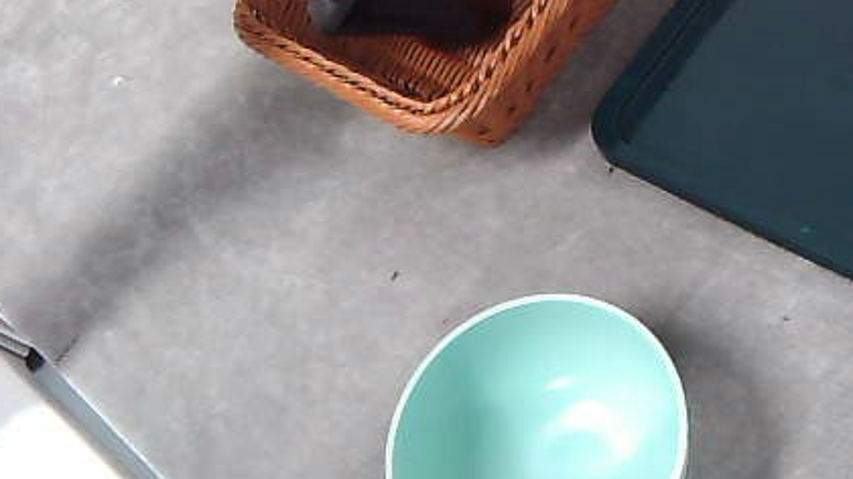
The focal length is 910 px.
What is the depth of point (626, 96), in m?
0.454
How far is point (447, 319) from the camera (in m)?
0.444
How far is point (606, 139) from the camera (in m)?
0.448
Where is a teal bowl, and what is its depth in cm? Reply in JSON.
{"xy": [535, 461], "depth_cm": 38.9}
